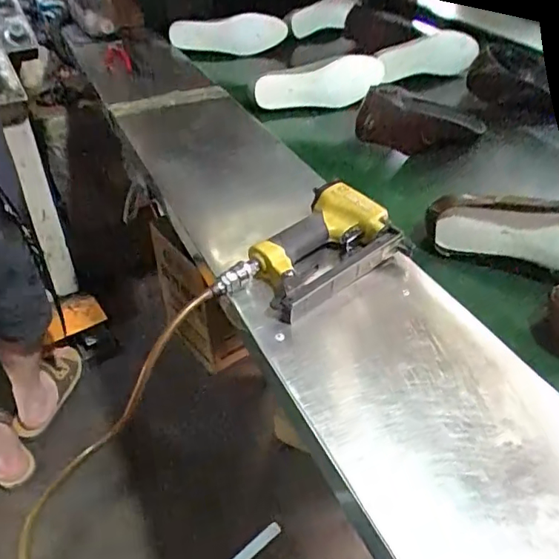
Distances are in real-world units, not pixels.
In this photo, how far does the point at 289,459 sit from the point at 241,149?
0.730 meters

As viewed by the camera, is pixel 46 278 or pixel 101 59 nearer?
pixel 46 278

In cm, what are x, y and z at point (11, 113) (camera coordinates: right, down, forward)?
(-61.4, -37.9, 120.6)

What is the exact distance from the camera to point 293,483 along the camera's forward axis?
4.029 ft

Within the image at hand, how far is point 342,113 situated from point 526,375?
2.538 feet

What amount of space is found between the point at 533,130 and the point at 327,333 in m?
0.656

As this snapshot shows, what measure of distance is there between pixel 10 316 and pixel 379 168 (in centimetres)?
71.5

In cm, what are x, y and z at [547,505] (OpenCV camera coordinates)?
(20.6, 17.4, 40.5)

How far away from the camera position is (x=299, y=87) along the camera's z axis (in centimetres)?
107.7

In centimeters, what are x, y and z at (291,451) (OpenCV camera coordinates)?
(2.9, 40.3, 123.6)

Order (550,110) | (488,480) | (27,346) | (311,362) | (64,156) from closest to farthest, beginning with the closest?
(488,480) → (311,362) → (550,110) → (27,346) → (64,156)

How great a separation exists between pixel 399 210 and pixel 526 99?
28.6 centimetres

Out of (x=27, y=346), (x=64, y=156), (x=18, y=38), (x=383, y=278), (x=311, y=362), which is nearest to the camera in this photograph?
(x=311, y=362)

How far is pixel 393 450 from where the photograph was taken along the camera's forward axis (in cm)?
43.6

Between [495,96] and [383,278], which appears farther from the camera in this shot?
[495,96]

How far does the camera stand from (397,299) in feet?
1.907

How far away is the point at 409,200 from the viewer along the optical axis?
0.960 m

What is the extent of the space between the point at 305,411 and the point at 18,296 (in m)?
0.688

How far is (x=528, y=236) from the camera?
643 millimetres

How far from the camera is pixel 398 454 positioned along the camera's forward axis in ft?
1.420

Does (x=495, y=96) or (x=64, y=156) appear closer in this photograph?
(x=495, y=96)

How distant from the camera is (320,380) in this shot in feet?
1.623

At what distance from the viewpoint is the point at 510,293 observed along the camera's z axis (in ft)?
2.121
